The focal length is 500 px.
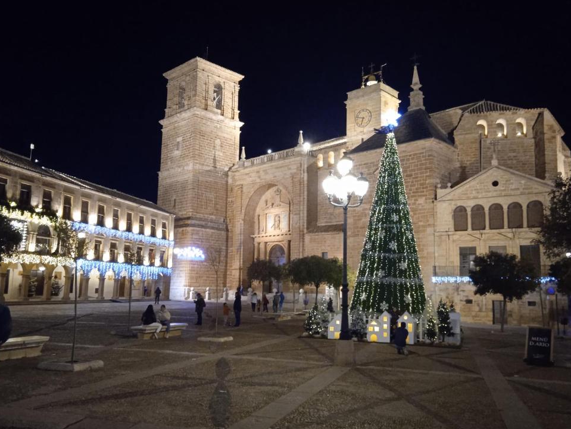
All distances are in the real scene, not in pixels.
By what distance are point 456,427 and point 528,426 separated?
2.75ft

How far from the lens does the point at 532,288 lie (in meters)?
20.6

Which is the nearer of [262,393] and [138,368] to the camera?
[262,393]

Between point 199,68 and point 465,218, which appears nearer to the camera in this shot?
point 465,218

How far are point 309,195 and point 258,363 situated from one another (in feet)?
102

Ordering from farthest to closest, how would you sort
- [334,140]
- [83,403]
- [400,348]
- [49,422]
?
[334,140], [400,348], [83,403], [49,422]

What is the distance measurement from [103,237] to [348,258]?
58.0ft

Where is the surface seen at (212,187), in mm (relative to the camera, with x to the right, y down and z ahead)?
(-6356, -2320, 43902)

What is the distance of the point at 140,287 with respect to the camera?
131ft

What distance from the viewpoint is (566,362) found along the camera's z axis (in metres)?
10.7

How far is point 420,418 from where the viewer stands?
5.86 meters

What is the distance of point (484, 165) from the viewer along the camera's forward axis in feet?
103

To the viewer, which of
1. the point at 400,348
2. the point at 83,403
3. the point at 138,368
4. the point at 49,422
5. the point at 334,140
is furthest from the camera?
the point at 334,140

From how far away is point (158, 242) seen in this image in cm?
4094

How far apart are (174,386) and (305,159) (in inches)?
1353

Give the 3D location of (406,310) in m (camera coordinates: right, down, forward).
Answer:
(3.82, 3.02, 15.72)

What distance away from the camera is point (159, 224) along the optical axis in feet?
136

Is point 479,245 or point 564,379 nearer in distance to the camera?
point 564,379

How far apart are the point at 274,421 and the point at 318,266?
21.0m

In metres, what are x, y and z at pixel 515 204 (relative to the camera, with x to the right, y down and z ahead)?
(12.05, -0.52, 26.16)

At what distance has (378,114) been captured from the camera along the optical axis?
3806 cm

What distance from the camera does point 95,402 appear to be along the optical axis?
20.4 ft

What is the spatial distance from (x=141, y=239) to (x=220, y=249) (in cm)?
689
